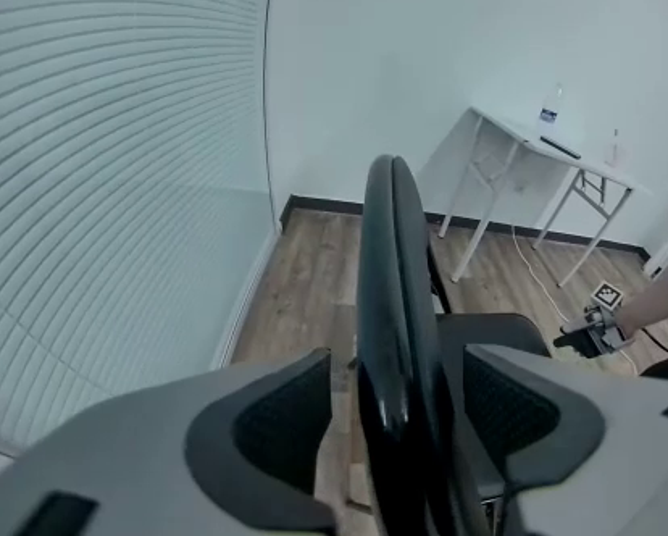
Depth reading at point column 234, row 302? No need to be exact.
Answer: Point column 234, row 302 lies at roughly 958 mm from the camera.
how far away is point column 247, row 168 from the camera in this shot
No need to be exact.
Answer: The depth of point column 247, row 168 is 872 mm.
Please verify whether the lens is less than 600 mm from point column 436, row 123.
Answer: No.
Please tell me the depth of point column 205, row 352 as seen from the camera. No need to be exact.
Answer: In this image, the depth of point column 205, row 352 is roughly 753 mm.
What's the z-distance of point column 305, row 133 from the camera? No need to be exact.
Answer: In camera coordinates, point column 305, row 133 has a depth of 1161 mm.
